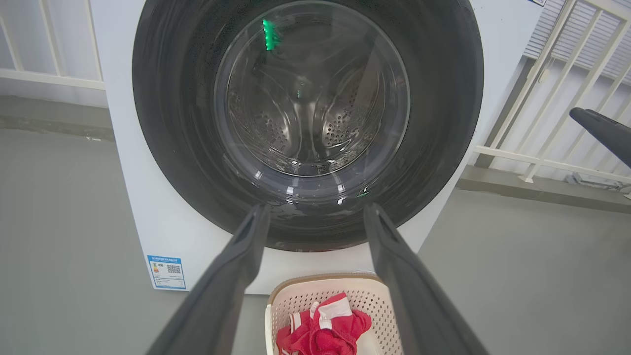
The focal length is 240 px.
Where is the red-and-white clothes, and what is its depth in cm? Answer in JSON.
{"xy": [321, 333], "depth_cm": 47.4}
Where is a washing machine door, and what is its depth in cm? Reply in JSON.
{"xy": [167, 124], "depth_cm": 37.3}
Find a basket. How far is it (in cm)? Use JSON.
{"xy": [326, 280], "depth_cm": 56.1}
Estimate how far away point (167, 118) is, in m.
0.370
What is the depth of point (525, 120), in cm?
137.7
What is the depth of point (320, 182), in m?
0.512
